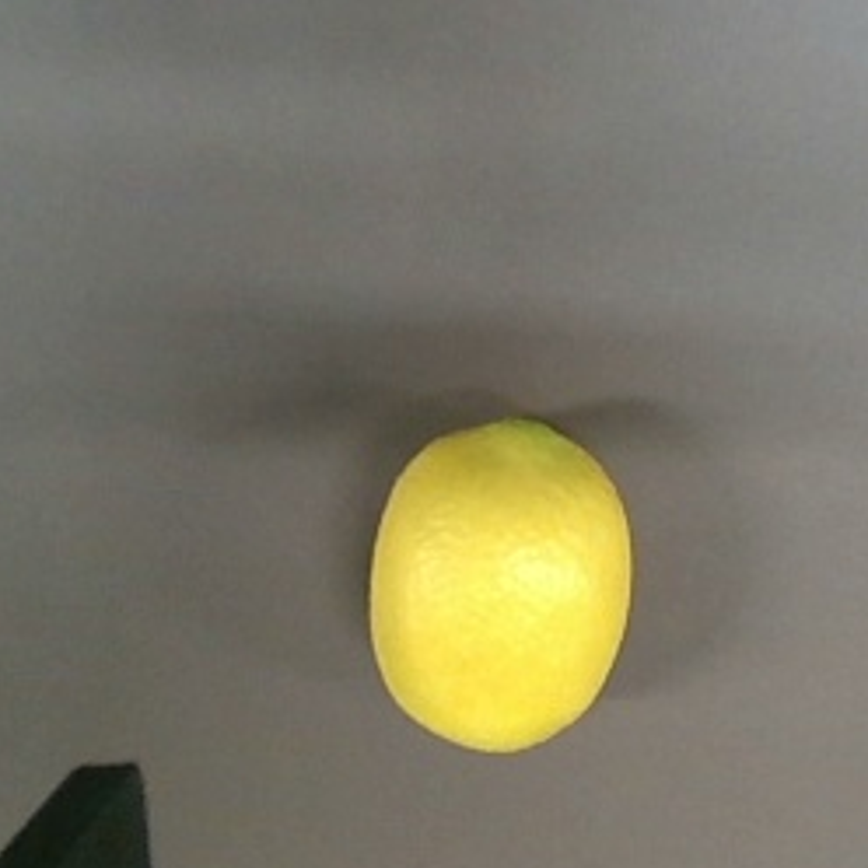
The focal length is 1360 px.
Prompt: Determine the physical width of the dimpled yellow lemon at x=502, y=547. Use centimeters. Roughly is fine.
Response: Looks like 5 cm.

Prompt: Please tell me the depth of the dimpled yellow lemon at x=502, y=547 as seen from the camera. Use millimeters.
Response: That's 280 mm.

